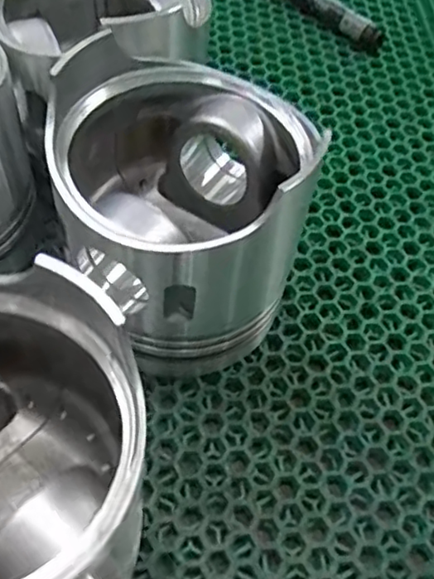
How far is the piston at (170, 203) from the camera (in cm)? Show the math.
Endpoints: (181, 61), (181, 375)
Real span: about 13.7 cm
Span in the image = 375 - 61 = 314 px
Focal length: about 620 px
Depth = focal length * real span / span in the image = 620 * 13.7 / 314 = 27.1 cm
